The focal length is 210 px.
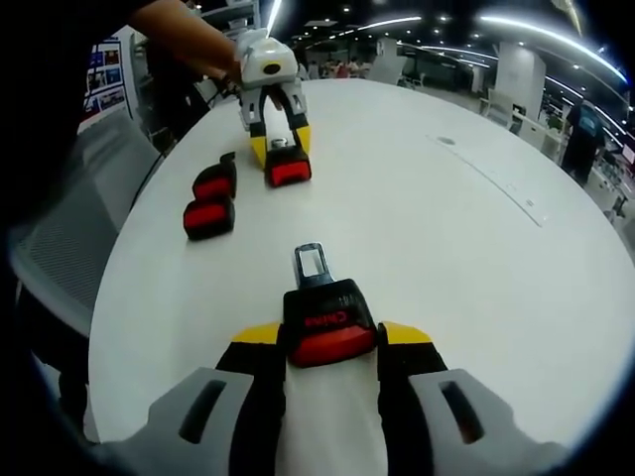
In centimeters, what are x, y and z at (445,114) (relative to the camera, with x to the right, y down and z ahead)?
(42.0, -41.8, 54.6)

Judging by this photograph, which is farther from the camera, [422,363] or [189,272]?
[189,272]

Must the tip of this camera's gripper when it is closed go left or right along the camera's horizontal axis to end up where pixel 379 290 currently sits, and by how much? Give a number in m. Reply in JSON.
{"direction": "right", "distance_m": 0.036}

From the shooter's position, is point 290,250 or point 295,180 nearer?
point 290,250

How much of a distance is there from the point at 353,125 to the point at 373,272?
0.367 m

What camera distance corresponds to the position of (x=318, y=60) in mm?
3910

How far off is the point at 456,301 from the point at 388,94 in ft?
2.894

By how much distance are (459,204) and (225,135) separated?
1.675 ft

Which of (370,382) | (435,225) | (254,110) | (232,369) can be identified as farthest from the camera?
(254,110)

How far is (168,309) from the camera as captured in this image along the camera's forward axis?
0.133 m

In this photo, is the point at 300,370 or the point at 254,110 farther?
the point at 254,110

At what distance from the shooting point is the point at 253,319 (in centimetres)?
13.2

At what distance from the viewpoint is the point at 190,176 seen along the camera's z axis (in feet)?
0.984

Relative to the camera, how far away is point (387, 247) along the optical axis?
0.171 metres

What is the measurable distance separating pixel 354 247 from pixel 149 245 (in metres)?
0.235

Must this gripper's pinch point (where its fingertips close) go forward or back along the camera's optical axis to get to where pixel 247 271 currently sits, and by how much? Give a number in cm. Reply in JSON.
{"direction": "forward", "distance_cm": 3.6}

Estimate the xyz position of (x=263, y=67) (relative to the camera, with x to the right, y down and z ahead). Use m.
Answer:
(-0.075, -0.207, 0.190)

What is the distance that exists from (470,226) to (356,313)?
0.540 ft

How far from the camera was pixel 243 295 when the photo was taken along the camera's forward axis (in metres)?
0.146

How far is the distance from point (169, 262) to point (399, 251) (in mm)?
219

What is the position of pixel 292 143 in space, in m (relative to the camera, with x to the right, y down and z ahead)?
(-0.056, -0.163, 0.342)

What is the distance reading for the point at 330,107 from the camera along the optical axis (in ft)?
1.758

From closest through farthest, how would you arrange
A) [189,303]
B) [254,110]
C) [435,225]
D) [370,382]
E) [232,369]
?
[232,369] → [370,382] → [189,303] → [435,225] → [254,110]

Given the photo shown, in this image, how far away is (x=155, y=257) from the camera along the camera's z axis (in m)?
0.174

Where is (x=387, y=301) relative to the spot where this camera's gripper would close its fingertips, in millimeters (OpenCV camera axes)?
(40, -16, 11)

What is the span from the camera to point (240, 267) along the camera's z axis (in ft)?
0.537

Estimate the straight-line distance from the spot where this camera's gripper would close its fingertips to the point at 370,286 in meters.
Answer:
0.044
